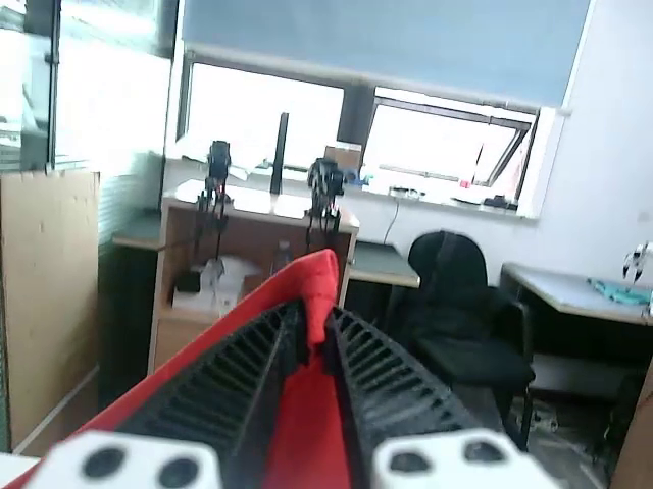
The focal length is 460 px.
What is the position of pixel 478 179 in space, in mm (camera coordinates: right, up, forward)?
(665, 305, 2159)

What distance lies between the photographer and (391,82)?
6.440ft

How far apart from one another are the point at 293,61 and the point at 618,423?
2049 mm

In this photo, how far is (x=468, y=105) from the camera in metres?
2.072

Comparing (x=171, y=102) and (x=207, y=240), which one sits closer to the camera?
(x=207, y=240)

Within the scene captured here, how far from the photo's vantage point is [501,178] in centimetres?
215.8

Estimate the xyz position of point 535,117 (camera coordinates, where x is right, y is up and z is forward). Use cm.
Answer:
(89.8, 57.5, 208.3)

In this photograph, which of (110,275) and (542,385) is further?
(542,385)

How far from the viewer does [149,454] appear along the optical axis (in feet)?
0.233

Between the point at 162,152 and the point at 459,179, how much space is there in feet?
4.386

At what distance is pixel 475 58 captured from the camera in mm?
1939

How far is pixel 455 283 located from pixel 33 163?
1603mm

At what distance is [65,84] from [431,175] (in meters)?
1.478

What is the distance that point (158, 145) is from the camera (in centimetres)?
193.7

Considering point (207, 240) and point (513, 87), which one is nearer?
point (207, 240)

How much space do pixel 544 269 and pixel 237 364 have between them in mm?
2305

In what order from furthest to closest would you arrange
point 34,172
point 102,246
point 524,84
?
1. point 524,84
2. point 102,246
3. point 34,172

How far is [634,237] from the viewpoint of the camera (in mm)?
2117

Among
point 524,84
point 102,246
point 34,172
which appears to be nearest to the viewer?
point 34,172

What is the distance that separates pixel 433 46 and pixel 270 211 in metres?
1.110

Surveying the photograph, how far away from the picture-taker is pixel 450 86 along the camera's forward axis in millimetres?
1962

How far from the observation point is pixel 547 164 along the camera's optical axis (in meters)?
2.062

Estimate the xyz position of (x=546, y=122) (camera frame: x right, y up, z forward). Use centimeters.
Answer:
(92.4, 53.8, 203.1)
